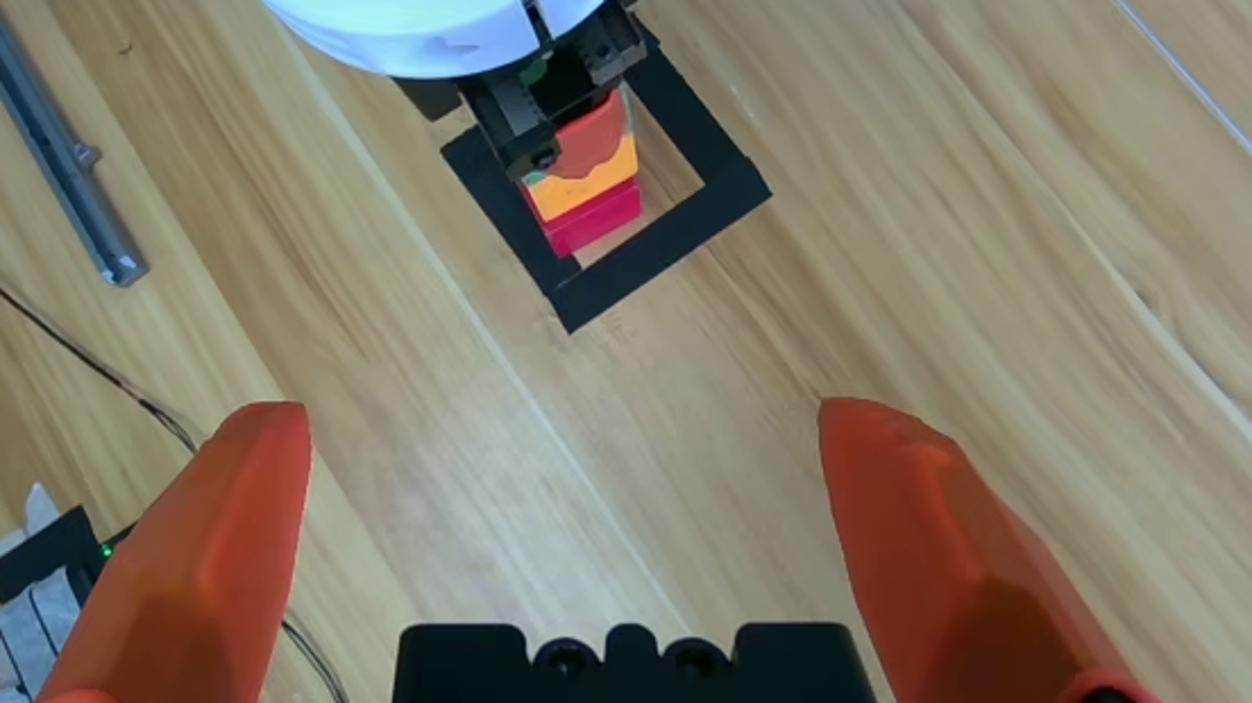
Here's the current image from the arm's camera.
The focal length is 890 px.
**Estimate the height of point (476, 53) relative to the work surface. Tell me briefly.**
Its height is 21.6 cm.

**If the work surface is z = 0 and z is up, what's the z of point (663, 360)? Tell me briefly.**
It's 0.0 cm up.

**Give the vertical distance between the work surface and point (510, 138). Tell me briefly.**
Its height is 17.1 cm.

